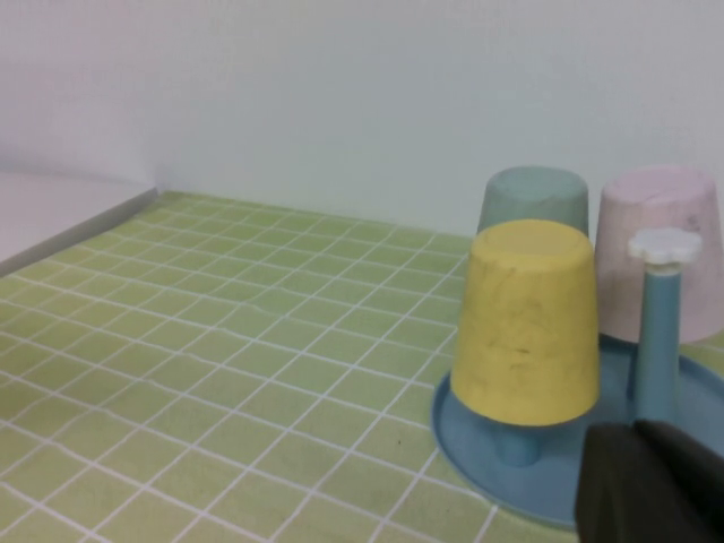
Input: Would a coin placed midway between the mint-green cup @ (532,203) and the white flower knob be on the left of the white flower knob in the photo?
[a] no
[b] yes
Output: [b] yes
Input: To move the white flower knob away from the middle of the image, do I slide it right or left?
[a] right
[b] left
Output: [a] right
